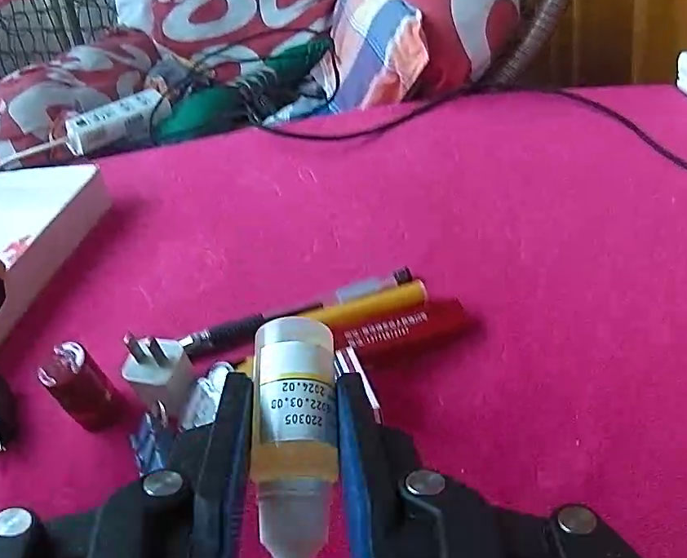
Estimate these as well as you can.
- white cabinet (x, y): not found
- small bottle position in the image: (292,422)
